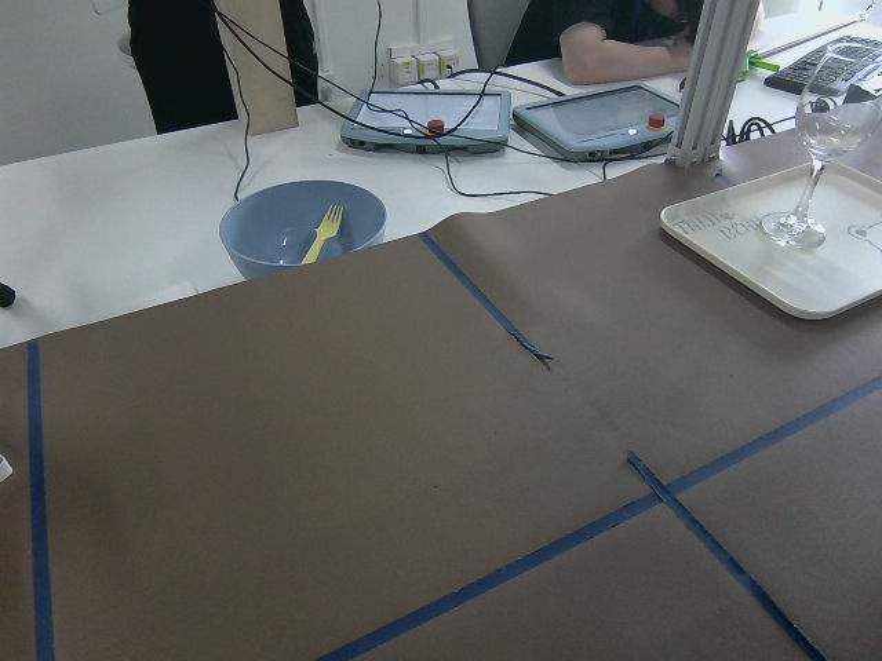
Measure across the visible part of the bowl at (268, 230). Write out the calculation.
Physical span ≈ 19.5 cm
Edges: (223, 243), (380, 201)
Apparent span = √((380 - 223)² + (243 - 201)²) = 163 px
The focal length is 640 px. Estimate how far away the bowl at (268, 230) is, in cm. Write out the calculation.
Depth = focal length · physical span / apparent span = 640 · 19.5 / 163 = 76.6 cm
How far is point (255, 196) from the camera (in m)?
0.801
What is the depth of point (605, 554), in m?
0.422
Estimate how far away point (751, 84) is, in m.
1.345
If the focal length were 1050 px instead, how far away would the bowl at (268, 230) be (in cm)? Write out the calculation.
Depth = focal length · physical span / apparent span = 1050 · 19.5 / 163 = 125.6 cm
